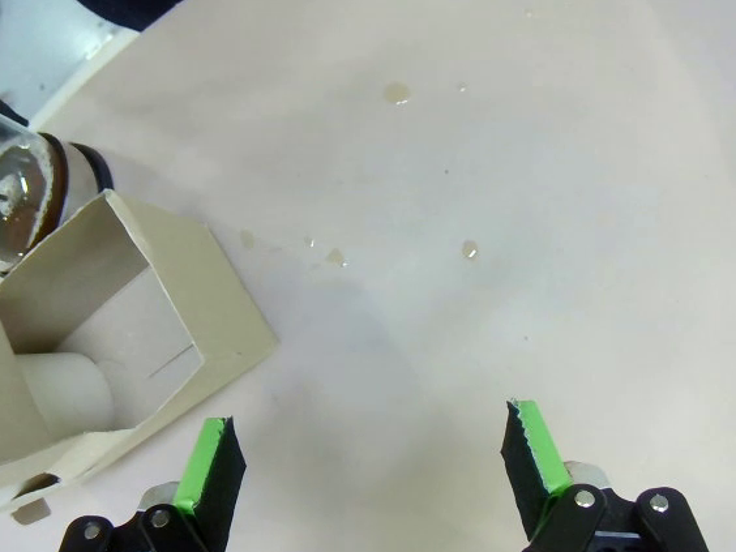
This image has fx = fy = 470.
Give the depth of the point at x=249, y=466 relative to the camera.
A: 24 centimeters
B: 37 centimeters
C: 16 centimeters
A
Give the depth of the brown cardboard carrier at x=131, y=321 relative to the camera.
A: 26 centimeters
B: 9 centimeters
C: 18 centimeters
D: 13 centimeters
A
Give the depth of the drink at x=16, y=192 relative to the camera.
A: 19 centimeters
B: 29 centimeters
A
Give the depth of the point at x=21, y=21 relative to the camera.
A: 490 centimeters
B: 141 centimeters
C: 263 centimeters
B
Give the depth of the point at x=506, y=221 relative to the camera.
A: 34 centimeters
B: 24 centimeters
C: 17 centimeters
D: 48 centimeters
B
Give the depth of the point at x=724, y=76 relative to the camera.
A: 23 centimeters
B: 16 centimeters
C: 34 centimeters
A
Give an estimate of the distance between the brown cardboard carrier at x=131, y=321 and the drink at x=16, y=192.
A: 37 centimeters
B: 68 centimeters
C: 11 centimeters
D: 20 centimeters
C
